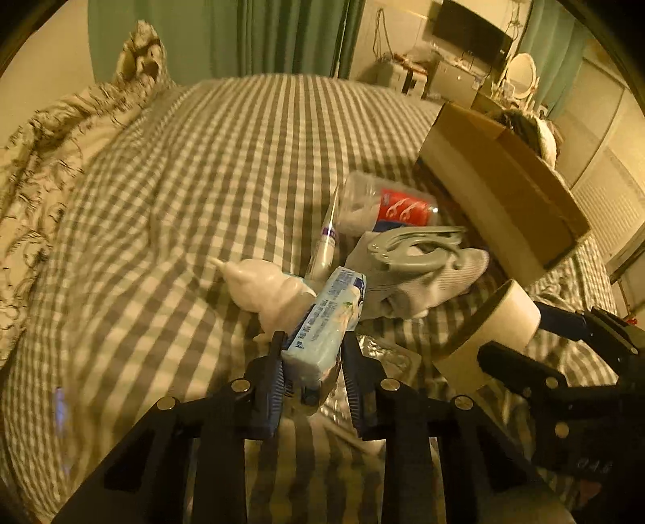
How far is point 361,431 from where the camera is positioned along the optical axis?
64 mm

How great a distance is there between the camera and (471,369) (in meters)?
0.116

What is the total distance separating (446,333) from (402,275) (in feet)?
0.262

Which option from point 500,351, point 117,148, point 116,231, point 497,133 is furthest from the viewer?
point 497,133

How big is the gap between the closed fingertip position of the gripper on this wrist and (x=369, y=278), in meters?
0.071

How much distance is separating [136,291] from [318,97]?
0.432 m

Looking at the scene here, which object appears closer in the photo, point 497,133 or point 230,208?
point 230,208

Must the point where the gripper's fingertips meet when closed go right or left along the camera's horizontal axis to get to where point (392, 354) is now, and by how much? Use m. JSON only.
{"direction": "right", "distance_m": 0.063}

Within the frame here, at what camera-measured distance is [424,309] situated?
0.567ft

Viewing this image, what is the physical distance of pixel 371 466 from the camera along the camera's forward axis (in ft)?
0.325

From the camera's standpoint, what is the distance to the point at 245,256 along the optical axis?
202mm

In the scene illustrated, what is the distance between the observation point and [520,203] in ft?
0.548

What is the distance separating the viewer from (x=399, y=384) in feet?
0.247

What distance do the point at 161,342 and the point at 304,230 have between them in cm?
16.8

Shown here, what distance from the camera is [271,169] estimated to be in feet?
0.868

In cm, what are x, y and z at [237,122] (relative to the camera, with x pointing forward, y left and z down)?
(29.9, 10.8, -22.2)

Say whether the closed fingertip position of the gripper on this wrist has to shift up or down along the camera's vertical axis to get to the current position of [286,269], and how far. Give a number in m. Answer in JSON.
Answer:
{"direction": "up", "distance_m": 0.041}

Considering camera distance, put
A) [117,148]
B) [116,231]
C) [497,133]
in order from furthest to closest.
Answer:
1. [497,133]
2. [117,148]
3. [116,231]

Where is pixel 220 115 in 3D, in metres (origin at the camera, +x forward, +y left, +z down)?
(0.302, 0.140, -0.243)

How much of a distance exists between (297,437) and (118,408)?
0.089 m

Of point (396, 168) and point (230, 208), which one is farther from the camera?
point (396, 168)

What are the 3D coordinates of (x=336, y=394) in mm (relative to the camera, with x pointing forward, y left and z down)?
(144, -15, 75)

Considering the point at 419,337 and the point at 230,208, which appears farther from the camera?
the point at 230,208

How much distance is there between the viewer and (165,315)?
5.12 inches

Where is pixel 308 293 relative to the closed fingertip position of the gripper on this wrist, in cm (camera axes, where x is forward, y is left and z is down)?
(2.8, 0.2, -2.3)

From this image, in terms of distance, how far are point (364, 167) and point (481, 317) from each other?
23.6 centimetres

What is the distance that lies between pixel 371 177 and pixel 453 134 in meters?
0.128
